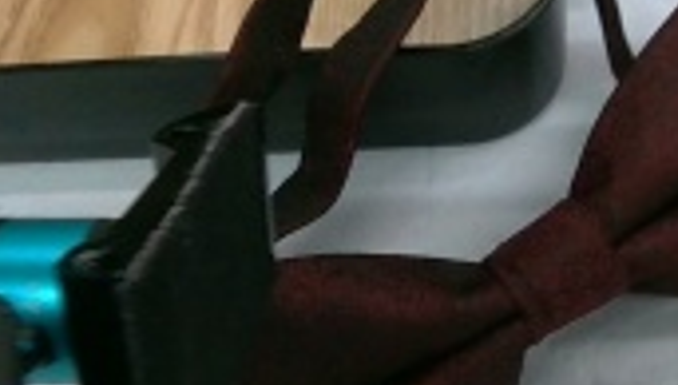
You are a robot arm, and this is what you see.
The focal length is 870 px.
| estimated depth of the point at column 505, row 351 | 4.7 in. |
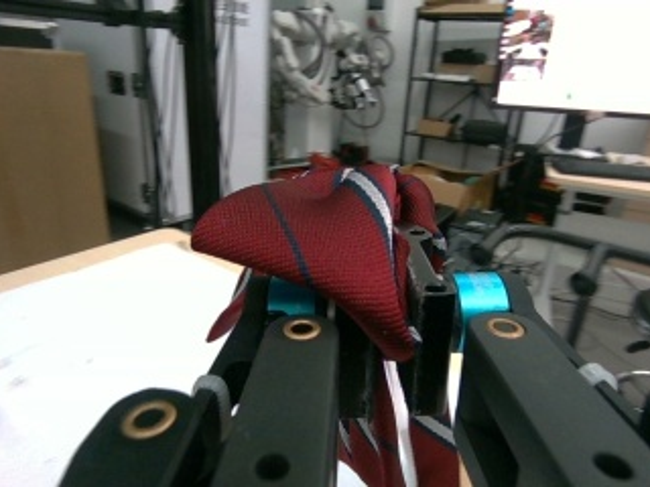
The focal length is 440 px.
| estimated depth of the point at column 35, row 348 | 16.8 in. |
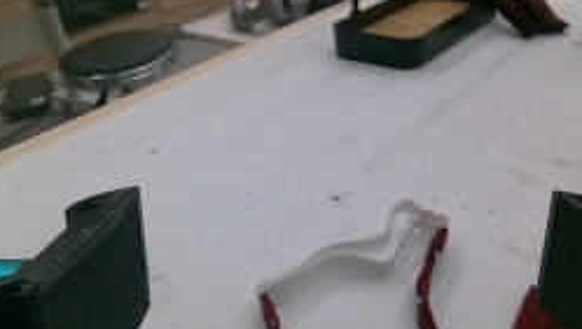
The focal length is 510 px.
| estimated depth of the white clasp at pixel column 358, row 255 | 9.9 in. |
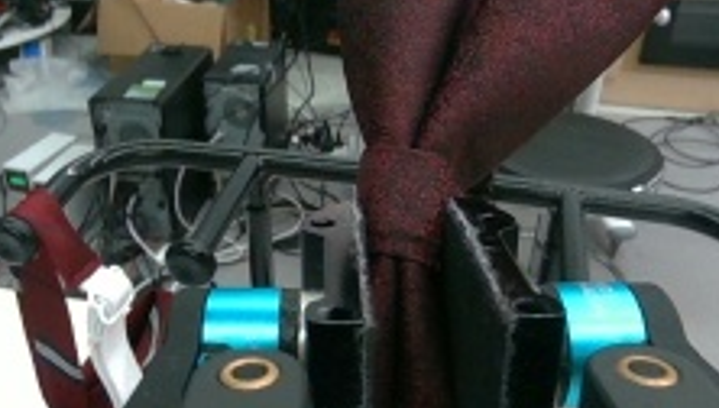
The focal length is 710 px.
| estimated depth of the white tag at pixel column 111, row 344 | 7.3 in. |
